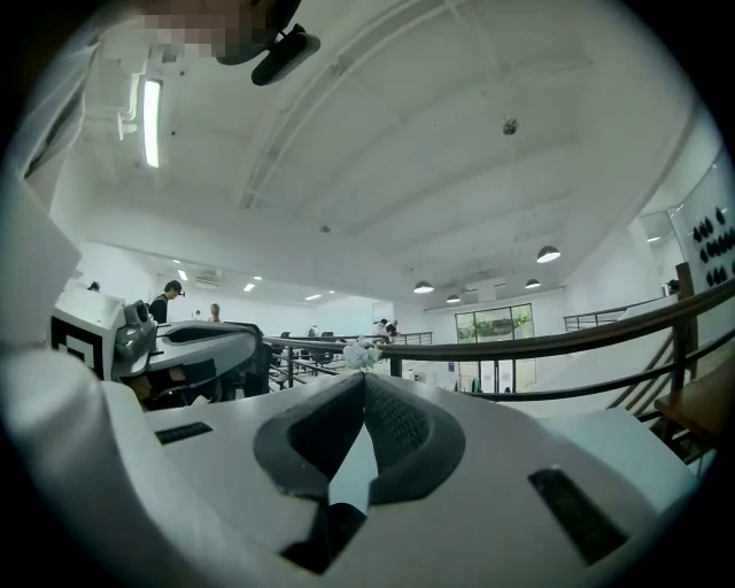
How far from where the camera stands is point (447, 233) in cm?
364.0

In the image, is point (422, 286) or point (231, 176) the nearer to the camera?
point (231, 176)

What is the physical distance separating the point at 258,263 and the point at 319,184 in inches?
73.96

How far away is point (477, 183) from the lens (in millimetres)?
2353

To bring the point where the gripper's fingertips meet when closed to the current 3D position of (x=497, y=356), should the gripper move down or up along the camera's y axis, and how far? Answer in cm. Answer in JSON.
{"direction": "down", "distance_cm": 21.5}

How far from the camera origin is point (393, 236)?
3894 millimetres

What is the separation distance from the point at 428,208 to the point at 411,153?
3.950 feet

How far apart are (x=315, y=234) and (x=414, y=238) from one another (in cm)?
228.5

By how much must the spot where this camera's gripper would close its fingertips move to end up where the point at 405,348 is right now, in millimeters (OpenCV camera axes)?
(194, 251, 721)

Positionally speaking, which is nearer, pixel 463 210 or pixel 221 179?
pixel 221 179

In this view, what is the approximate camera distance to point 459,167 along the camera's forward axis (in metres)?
2.139

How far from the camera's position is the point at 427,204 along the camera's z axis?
2965 millimetres

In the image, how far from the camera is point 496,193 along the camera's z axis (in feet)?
8.045

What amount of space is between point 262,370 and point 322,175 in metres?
2.706

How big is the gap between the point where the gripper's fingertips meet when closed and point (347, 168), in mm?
2869

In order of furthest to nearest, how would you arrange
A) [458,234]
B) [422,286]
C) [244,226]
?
[422,286] → [458,234] → [244,226]

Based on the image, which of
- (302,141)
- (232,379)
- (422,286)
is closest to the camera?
(232,379)

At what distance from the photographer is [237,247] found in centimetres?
273.6

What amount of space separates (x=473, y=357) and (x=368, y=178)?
2774mm

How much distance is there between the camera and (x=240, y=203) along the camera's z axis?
8.567ft

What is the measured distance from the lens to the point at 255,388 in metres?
1.098

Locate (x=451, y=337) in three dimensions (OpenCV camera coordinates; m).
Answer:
(2.772, 1.643, 5.323)

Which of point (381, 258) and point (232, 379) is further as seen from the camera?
point (381, 258)

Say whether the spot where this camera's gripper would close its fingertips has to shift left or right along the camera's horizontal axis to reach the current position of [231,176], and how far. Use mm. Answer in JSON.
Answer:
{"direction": "left", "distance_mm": 2180}

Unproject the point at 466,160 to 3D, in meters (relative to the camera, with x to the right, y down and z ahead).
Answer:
(1.444, -1.878, 2.002)

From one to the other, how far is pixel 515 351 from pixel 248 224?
400.5 cm

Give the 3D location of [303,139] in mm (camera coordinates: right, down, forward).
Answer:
(-849, -1944, 1778)
